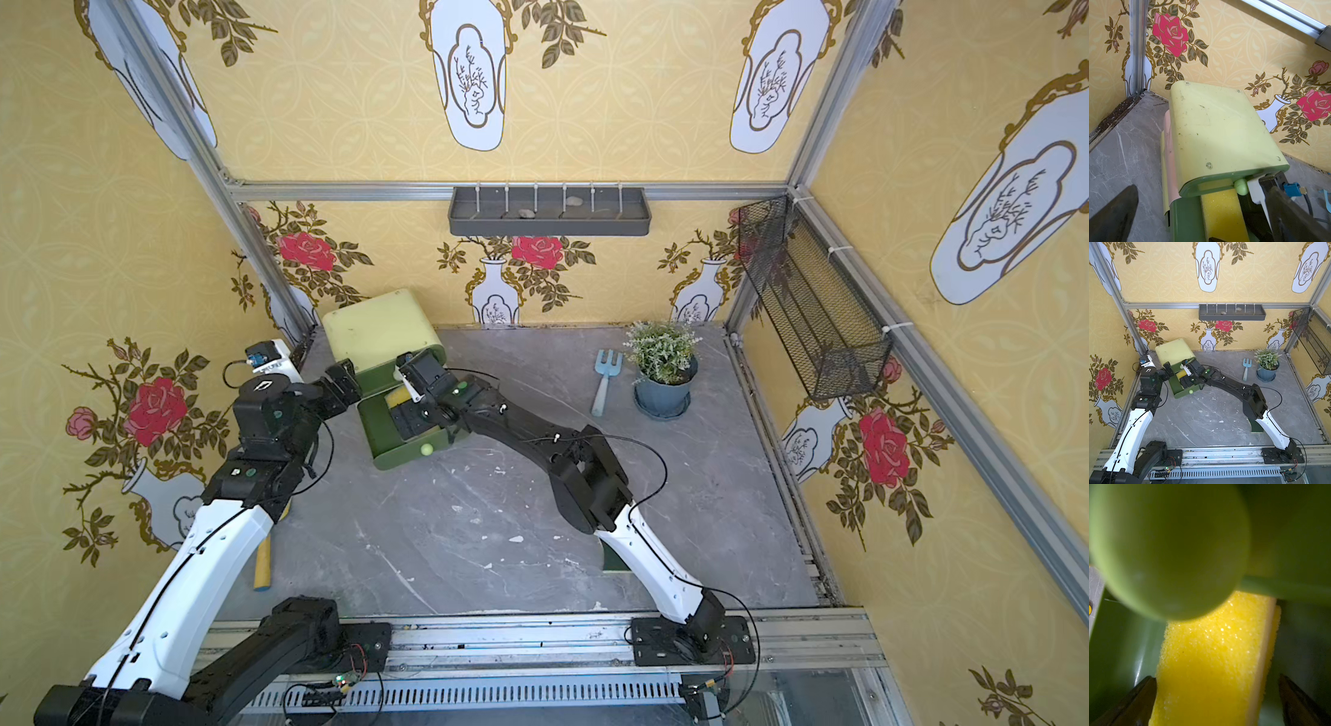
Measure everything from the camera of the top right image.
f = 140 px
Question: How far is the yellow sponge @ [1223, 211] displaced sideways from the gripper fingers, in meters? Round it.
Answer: Right by 0.04 meters.

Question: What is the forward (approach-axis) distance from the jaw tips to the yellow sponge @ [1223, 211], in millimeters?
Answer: 75 millimeters.

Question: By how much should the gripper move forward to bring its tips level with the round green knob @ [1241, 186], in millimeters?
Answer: 84 millimeters.

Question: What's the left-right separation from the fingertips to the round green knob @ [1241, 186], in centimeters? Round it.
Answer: Right by 7 centimeters.

